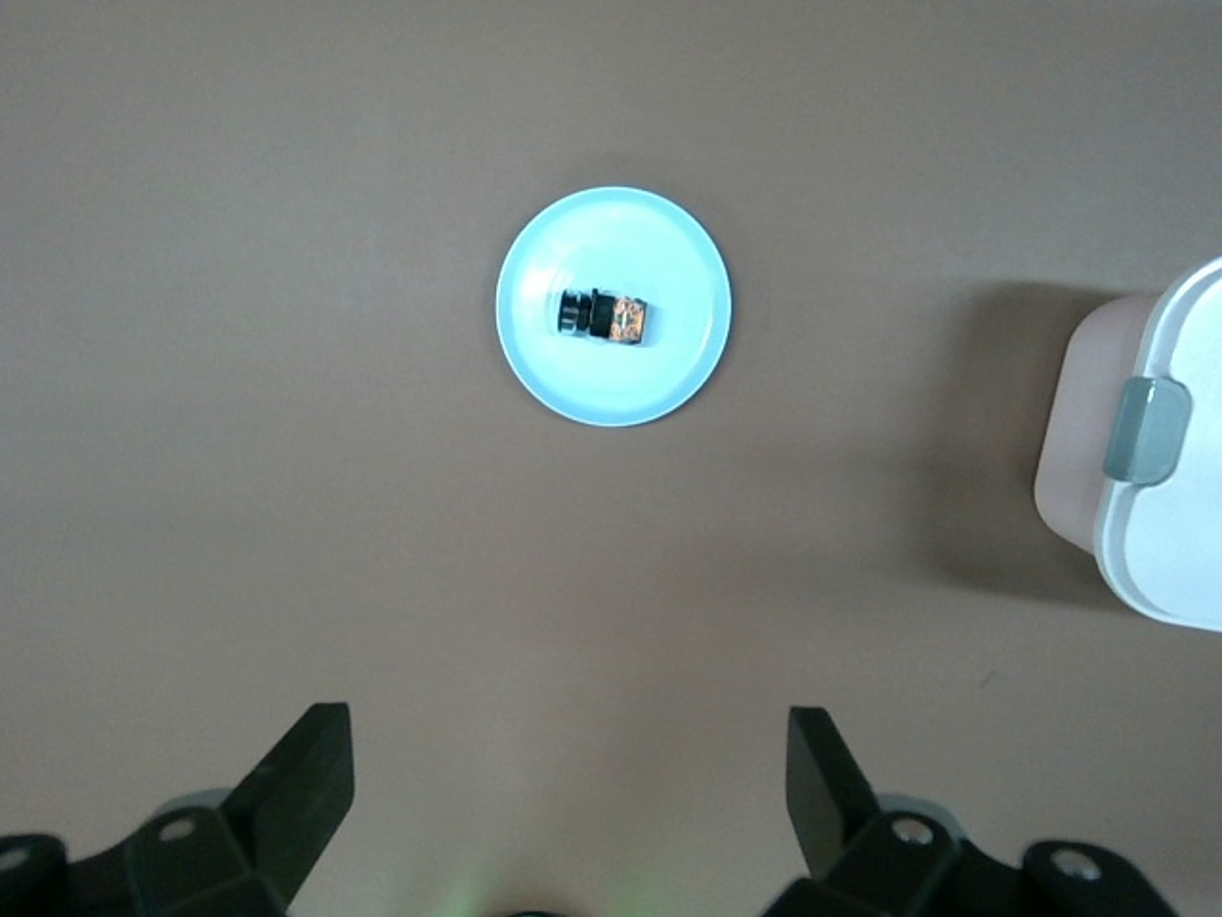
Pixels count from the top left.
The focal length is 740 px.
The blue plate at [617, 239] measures 18.5 cm across.
